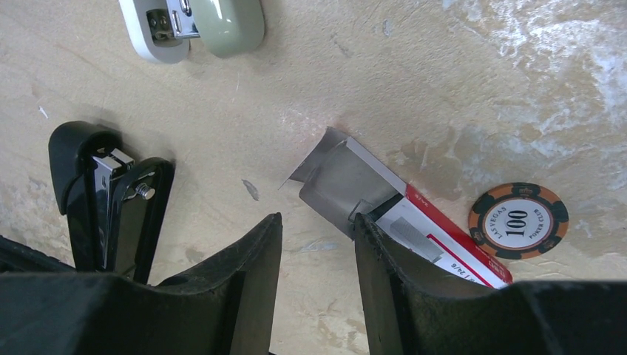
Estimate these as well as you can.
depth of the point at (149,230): 210 mm
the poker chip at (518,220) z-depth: 143 mm
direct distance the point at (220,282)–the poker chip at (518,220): 133 mm
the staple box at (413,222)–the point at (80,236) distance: 208 mm
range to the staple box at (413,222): 145 mm
